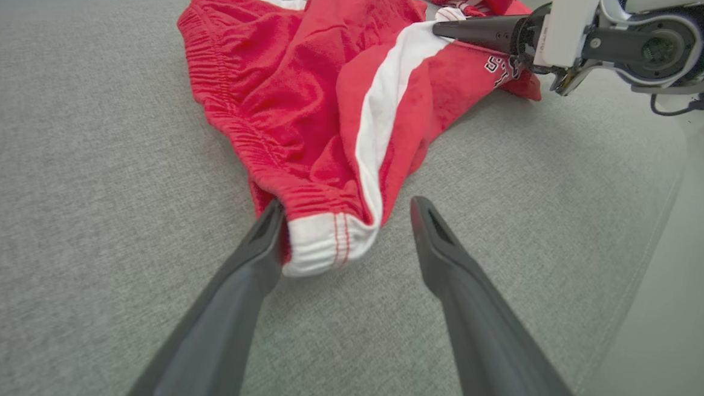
Q1. For this image, determine the depth of pixel x=544, y=280. Tell me briefly.
A1. The photo places pixel x=544, y=280 at a depth of 16.0 centimetres.

Q2. Can you tell how far pixel x=612, y=242 is from the camera? Tell me briefly.
A2. Judging by eye, pixel x=612, y=242 is 19.6 centimetres from the camera.

Q3. Pixel x=612, y=150 from pixel x=612, y=242, distance? Tell me briefly.
A3. The Euclidean distance from pixel x=612, y=150 to pixel x=612, y=242 measures 11.3 centimetres.

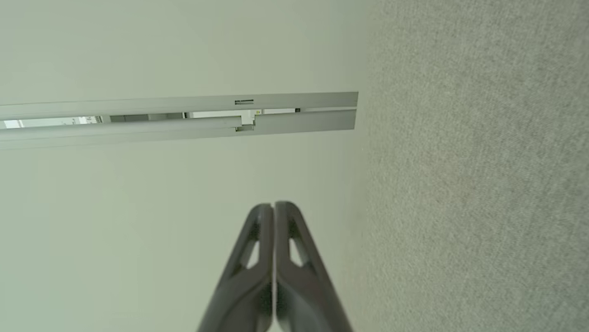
Q4. For this image, determine the depth of pixel x=216, y=197. Tell me briefly.
A4. The photo places pixel x=216, y=197 at a depth of 85.1 centimetres.

Q5. Can you tell how far pixel x=586, y=272 is from the camera? Tell me briefly.
A5. Judging by eye, pixel x=586, y=272 is 15.7 centimetres from the camera.

Q6. Pixel x=353, y=229 from pixel x=586, y=272, distance? Tell me briefly.
A6. The Euclidean distance from pixel x=353, y=229 to pixel x=586, y=272 measures 30.0 centimetres.

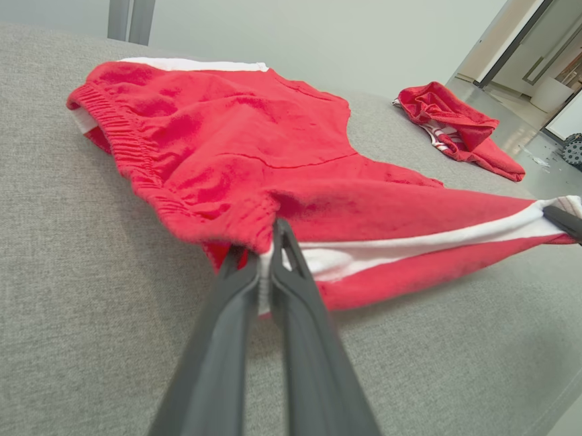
Q7. For this image, determine the depth of pixel x=29, y=379. Tell me briefly.
A7. The photo places pixel x=29, y=379 at a depth of 11.1 centimetres.

Q8. Can you tell how far pixel x=91, y=208 is from the camera? Tell me briefly.
A8. Judging by eye, pixel x=91, y=208 is 16.5 centimetres from the camera.

Q9. Pixel x=513, y=60 from pixel x=25, y=375, distance? Tell me briefly.
A9. The Euclidean distance from pixel x=513, y=60 to pixel x=25, y=375 measures 510.9 centimetres.

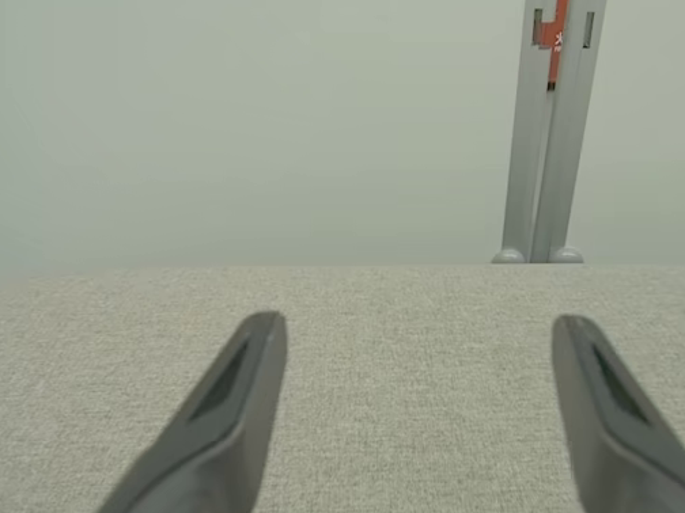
Q10. For this image, determine the depth of pixel x=45, y=512. Tell me briefly.
A10. The photo places pixel x=45, y=512 at a depth of 26.2 centimetres.

Q11. Can you tell how far pixel x=4, y=301 is from the camera? Tell me briefly.
A11. Judging by eye, pixel x=4, y=301 is 43.7 centimetres from the camera.

Q12. Pixel x=4, y=301 from pixel x=245, y=182, distance? Tell me briefly.
A12. The Euclidean distance from pixel x=4, y=301 to pixel x=245, y=182 measures 34.4 centimetres.

